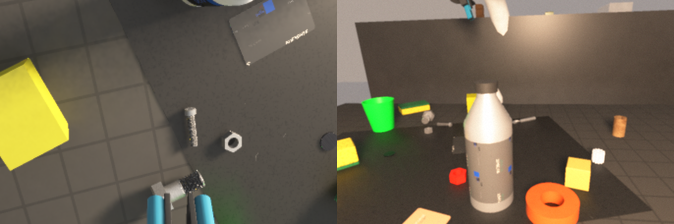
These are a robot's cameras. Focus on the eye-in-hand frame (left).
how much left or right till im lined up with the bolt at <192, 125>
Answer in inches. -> right by 1.4
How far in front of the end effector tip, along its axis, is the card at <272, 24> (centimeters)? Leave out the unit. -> 31.0
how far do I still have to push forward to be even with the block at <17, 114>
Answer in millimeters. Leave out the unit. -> 190
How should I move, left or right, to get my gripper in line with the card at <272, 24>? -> right
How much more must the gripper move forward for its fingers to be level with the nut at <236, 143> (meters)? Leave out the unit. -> 0.255
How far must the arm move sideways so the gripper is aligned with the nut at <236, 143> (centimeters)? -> right by 8.8
